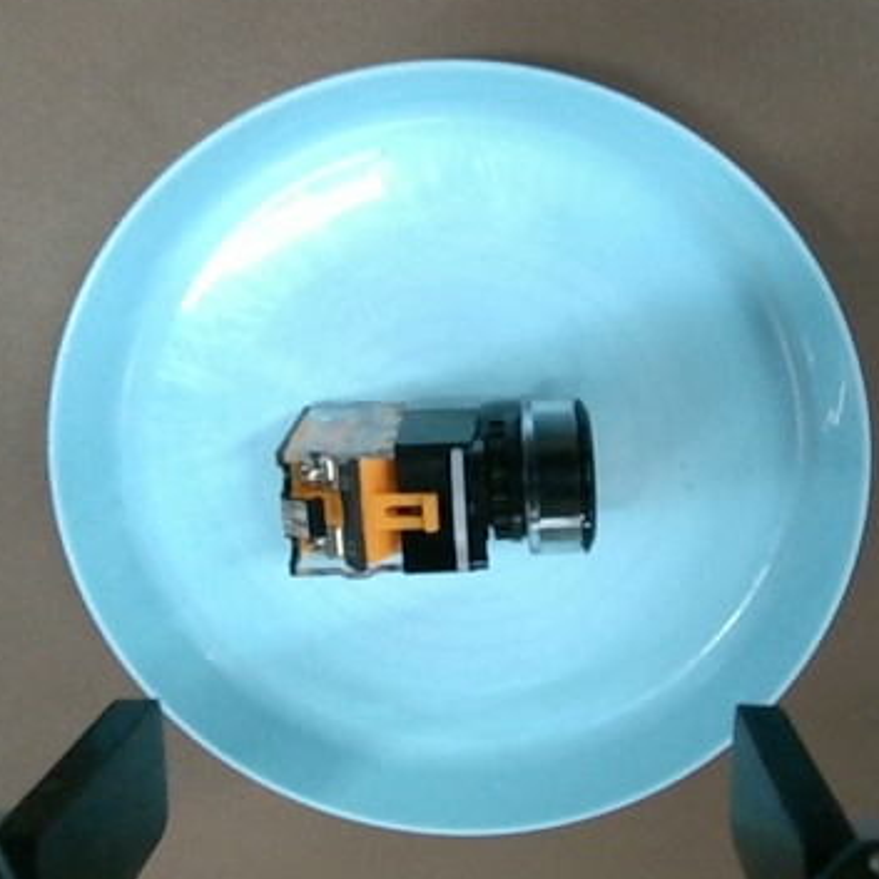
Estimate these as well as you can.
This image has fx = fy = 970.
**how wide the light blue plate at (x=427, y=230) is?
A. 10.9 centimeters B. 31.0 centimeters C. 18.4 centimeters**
C

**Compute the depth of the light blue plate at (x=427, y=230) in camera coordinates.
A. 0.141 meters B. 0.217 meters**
B

